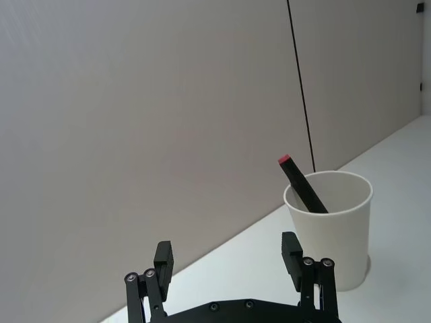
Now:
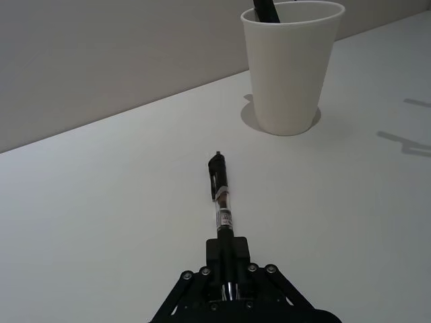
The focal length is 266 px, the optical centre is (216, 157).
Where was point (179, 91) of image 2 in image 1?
[226, 242]
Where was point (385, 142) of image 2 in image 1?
out of view
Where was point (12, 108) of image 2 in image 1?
[89, 295]
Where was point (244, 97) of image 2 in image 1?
hidden
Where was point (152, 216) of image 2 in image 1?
out of view
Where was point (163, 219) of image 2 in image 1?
out of view
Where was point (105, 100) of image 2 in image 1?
hidden
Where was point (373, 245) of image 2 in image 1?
out of view
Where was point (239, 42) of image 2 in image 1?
[271, 187]
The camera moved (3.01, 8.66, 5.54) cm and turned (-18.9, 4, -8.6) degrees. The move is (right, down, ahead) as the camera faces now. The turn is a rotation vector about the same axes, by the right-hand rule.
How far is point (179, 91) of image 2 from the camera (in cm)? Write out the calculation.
Match in image 1: (226, 242)
Lens distortion: small
Without the rotation = (226, 242) rotated by (18.9, -4, 8.6) degrees = (201, 151)
Shift in y = 151 − 91 = 60 px
Pixels from centre = 151 − 157 = -6 px
Depth = (focal length × move down − pixels from centre × move ahead) ÷ shift = (266 × 8.66 − (-6) × 5.54) ÷ 60 = (2303.56 − (-33.24)) ÷ 60 = 2336.8 ÷ 60 = 38.9 cm
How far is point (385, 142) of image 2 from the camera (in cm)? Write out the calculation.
Match in image 1: out of view, so can't triangulate
Depth ≈ 26.2 cm
